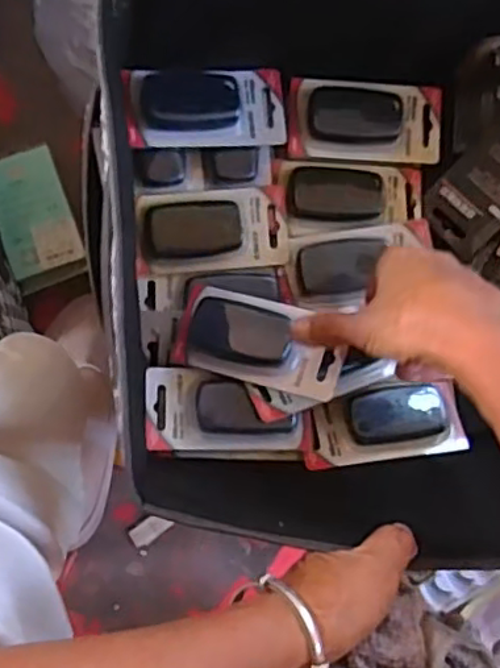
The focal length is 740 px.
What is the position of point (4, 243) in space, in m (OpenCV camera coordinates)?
(-0.217, -0.079, 0.639)

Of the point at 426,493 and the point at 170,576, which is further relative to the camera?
the point at 170,576

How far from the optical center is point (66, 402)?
0.504 metres

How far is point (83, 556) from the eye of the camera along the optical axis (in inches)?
26.81

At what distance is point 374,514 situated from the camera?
0.496 meters

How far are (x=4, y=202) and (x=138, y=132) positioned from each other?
204 mm

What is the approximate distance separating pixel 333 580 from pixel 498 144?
1.155ft

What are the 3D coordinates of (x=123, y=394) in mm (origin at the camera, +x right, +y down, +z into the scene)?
(-63, 30, 358)

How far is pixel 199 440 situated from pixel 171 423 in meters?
0.022

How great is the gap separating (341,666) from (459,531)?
0.160 metres

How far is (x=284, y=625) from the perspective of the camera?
31.6cm

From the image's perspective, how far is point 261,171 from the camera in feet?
1.763

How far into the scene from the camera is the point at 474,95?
566 mm

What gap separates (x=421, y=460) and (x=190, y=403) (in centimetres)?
15.4

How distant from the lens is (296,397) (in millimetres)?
481

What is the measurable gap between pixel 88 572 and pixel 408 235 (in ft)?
1.376

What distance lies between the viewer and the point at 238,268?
20.77 inches

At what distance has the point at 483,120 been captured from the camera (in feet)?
1.863

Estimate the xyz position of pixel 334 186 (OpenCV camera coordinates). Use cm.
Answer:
(5.5, -9.8, 51.7)
